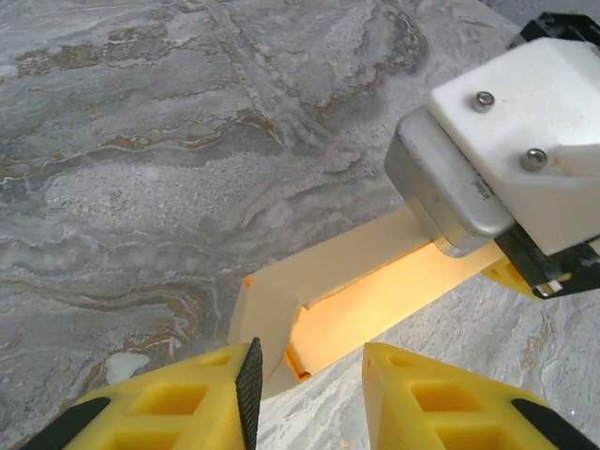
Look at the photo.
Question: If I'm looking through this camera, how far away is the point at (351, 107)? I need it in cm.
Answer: 33.3 cm.

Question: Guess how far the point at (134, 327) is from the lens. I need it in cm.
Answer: 20.7 cm.

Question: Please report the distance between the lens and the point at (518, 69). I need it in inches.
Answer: 3.9 in.

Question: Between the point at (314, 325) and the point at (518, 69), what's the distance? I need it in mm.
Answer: 96 mm.

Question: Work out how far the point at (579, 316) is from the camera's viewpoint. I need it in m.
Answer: 0.284 m.

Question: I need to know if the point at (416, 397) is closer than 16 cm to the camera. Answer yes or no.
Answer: Yes.

